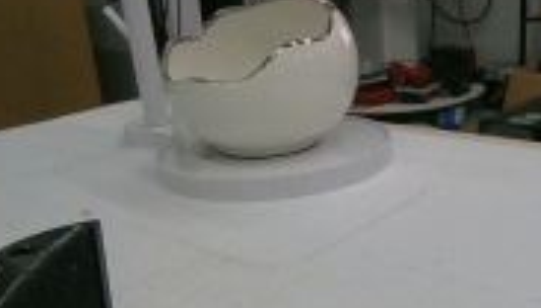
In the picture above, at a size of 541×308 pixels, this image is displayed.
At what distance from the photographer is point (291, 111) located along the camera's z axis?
1.347ft

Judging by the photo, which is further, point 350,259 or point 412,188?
point 412,188

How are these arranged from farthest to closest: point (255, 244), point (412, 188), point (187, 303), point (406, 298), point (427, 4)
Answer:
point (427, 4)
point (412, 188)
point (255, 244)
point (187, 303)
point (406, 298)

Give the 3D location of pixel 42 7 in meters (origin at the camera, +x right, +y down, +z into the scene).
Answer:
(-0.611, -0.392, 1.882)

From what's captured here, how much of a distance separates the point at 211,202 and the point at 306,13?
0.15 metres

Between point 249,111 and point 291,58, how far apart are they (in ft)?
0.14

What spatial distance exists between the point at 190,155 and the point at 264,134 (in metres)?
0.07

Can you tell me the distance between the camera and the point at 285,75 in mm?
398

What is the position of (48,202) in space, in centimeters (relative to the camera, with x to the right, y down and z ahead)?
(-14.3, 3.3, 43.9)

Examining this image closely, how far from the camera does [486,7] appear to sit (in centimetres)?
337.0

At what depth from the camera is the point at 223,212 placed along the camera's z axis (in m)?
0.38

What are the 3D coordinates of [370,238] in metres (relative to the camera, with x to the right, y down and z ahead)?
(0.052, 0.043, 0.323)

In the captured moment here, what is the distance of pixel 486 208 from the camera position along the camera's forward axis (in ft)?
1.12

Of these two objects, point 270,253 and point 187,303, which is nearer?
point 187,303

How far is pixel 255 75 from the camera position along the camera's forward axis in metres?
0.40

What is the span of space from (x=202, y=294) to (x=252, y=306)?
0.03m

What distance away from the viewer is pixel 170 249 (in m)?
0.34

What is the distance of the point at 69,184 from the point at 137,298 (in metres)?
0.21

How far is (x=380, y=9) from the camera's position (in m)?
3.14

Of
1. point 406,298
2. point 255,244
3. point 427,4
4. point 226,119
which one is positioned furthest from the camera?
point 427,4

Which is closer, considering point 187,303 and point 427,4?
point 187,303

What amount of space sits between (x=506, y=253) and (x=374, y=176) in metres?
0.14

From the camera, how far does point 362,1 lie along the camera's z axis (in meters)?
3.18
